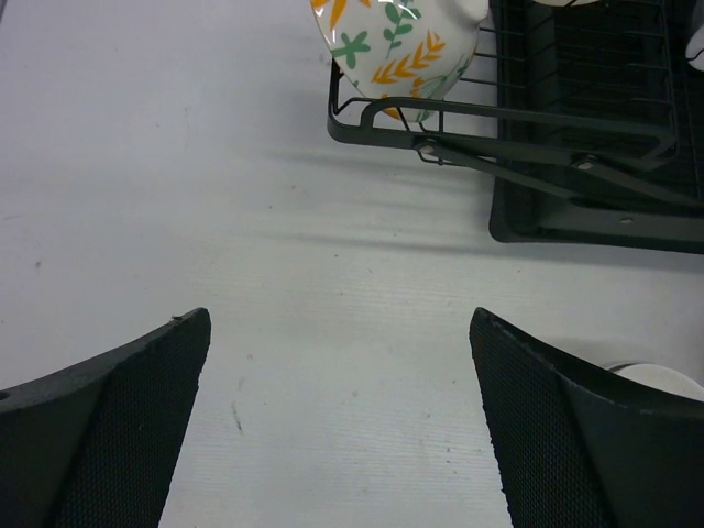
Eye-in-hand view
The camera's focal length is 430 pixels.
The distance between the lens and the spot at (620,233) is 0.349 m.
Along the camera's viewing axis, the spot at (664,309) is 0.407 m out.
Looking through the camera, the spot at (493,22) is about 0.412 m away.
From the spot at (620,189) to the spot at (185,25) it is 0.411 m.
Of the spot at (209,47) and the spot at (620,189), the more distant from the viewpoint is the spot at (209,47).
